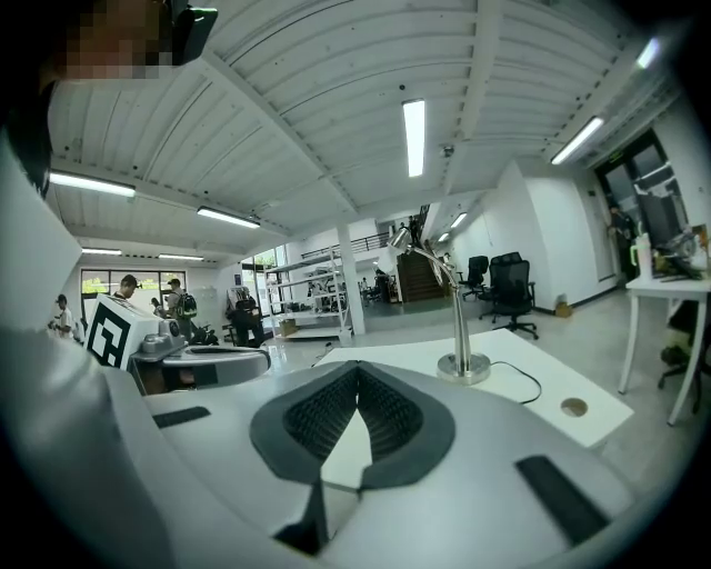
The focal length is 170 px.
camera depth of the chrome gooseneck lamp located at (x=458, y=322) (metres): 0.41
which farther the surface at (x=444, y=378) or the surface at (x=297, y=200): surface at (x=297, y=200)
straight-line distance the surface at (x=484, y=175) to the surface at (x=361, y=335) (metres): 4.38
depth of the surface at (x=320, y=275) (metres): 3.60
